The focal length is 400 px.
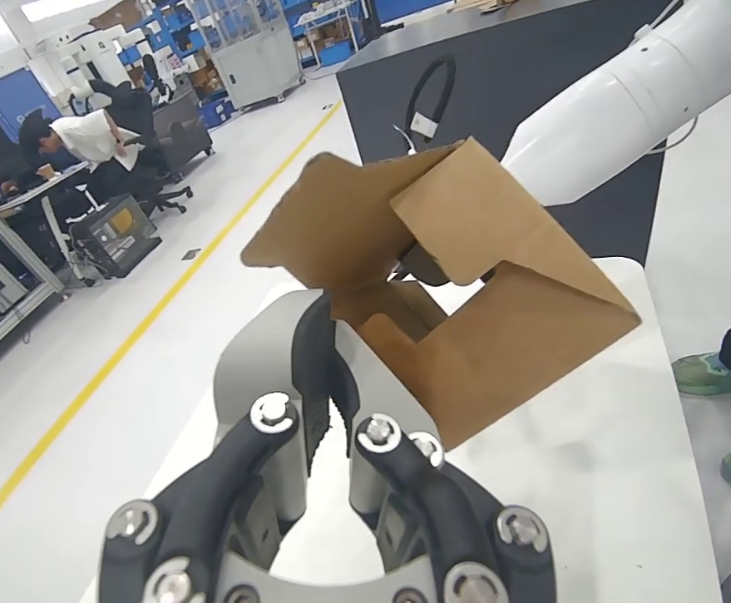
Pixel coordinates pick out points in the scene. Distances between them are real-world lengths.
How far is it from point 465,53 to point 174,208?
10.588 feet

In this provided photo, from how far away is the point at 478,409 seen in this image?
0.145 metres

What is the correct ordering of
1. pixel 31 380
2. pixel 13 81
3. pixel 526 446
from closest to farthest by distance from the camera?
pixel 526 446 < pixel 31 380 < pixel 13 81

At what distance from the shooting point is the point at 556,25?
855mm

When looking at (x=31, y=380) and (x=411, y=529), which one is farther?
(x=31, y=380)

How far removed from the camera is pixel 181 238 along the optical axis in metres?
2.901

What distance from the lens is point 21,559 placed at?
3.878ft

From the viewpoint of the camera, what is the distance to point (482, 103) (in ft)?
3.258

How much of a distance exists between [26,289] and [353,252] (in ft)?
10.971

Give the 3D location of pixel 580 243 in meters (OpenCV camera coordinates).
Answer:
(0.621, -0.167, 1.212)

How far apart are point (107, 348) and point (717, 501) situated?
2.511m

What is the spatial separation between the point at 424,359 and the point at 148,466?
157.2 cm

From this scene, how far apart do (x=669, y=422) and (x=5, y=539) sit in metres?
2.027

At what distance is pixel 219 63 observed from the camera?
17.360ft

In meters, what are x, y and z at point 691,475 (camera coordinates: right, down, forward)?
(0.284, 0.151, 0.348)

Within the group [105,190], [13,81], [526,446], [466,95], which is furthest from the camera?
[13,81]

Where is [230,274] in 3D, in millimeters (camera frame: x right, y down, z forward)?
(-778, -156, 2254)

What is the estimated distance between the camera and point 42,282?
8.548 ft

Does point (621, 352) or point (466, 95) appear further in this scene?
point (466, 95)

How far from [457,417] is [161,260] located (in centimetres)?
297.7

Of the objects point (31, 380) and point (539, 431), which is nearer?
point (539, 431)

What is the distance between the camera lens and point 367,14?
562.1cm

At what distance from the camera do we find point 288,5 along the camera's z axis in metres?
5.512
